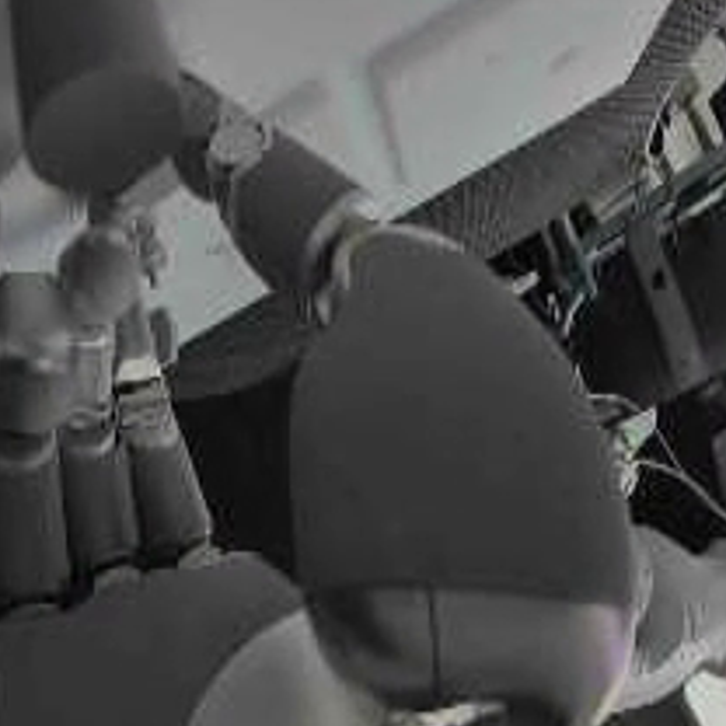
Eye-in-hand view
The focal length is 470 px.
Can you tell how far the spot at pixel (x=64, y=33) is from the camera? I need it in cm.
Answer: Depth: 3.0 cm.
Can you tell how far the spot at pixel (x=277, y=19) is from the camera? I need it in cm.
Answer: Depth: 10.2 cm.
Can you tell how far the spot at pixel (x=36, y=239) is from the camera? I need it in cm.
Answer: Depth: 12.4 cm.
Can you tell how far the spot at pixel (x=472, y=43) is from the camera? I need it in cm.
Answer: Depth: 14.3 cm.
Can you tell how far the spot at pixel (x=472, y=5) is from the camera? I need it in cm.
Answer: Depth: 13.1 cm.
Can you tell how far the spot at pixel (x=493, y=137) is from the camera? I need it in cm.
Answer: Depth: 24.5 cm.
